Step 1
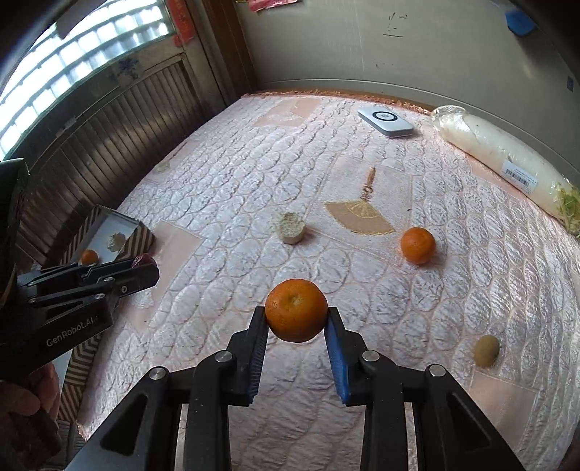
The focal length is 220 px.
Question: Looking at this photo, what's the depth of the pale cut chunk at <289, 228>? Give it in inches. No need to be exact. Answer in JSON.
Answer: {"result_in": 8}

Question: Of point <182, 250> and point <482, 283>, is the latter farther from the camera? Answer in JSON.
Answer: {"result": false}

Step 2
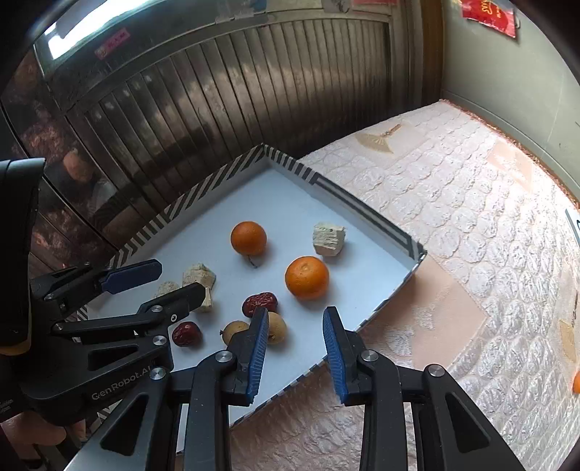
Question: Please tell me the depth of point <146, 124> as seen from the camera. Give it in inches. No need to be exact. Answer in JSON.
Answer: {"result_in": 8}

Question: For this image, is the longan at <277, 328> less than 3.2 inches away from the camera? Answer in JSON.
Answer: {"result": false}

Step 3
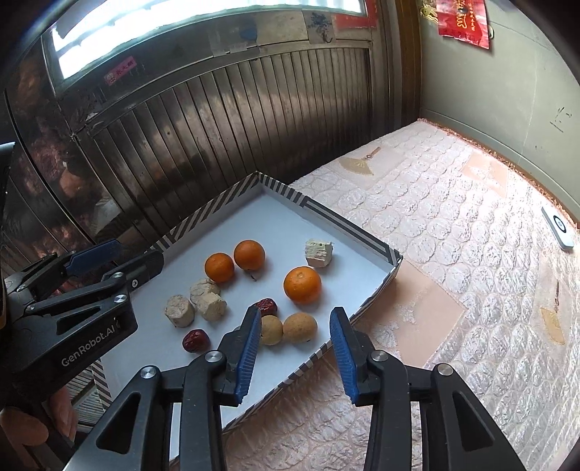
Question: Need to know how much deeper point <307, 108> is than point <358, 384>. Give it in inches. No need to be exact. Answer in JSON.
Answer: {"result_in": 13}

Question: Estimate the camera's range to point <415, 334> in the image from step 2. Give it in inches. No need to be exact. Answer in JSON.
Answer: {"result_in": 6}

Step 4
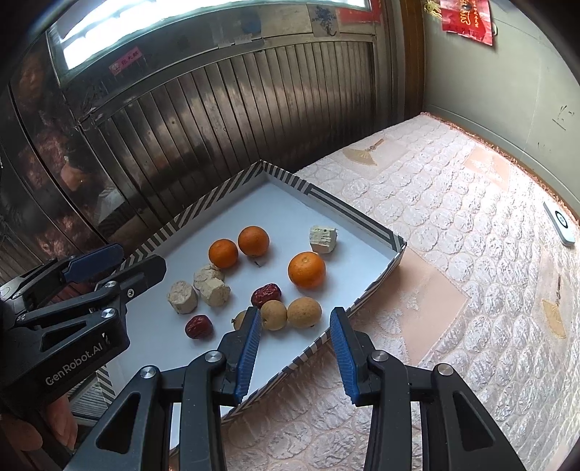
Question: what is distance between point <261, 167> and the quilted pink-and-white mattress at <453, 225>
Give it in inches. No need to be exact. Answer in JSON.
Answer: {"result_in": 11}

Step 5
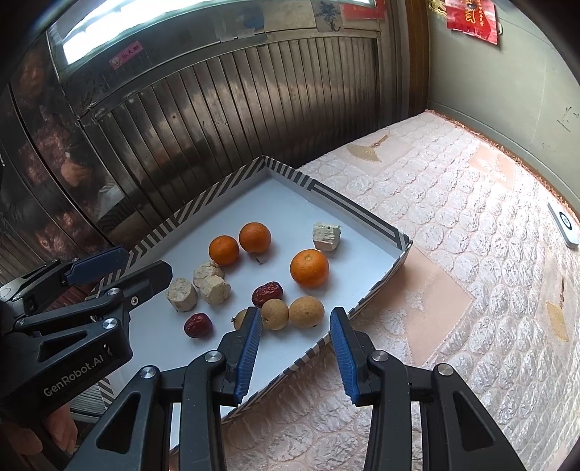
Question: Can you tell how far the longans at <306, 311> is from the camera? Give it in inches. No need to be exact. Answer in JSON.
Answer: {"result_in": 7}

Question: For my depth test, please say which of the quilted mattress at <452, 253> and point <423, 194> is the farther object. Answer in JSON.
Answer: {"result": "point <423, 194>"}

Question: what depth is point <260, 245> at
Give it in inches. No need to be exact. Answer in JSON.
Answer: {"result_in": 9}

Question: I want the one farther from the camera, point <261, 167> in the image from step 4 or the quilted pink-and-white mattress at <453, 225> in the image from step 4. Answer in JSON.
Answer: {"result": "point <261, 167> in the image from step 4"}

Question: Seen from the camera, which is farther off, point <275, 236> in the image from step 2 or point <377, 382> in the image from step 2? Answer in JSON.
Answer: {"result": "point <275, 236> in the image from step 2"}

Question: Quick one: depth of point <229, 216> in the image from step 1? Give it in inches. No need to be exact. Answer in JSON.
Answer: {"result_in": 10}

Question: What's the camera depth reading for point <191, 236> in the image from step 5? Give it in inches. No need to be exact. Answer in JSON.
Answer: {"result_in": 11}

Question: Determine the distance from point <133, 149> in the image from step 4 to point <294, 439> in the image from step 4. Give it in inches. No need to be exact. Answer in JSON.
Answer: {"result_in": 16}

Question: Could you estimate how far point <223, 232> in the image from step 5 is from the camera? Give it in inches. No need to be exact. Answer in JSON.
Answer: {"result_in": 10}

